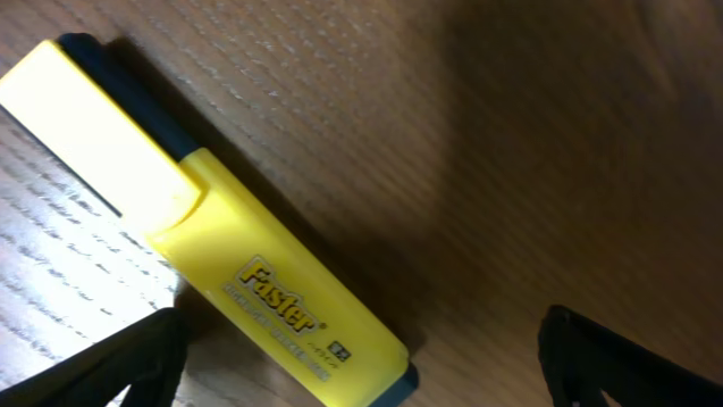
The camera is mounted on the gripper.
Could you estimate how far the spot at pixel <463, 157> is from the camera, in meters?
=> 0.103 m
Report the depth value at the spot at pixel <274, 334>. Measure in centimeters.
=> 8.8 cm
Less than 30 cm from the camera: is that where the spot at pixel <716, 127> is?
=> Yes
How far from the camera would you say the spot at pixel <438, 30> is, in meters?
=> 0.096 m
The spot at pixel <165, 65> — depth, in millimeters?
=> 87 mm
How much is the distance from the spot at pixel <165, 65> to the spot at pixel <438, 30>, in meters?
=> 0.069 m
